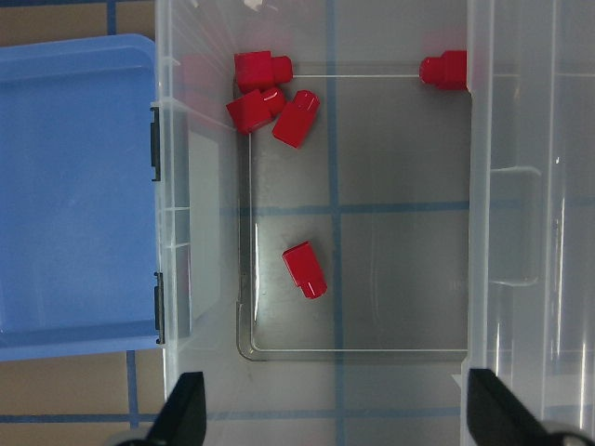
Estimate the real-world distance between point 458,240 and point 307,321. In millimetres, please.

190

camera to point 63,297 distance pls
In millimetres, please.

487

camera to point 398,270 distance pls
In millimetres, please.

477

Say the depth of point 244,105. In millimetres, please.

434

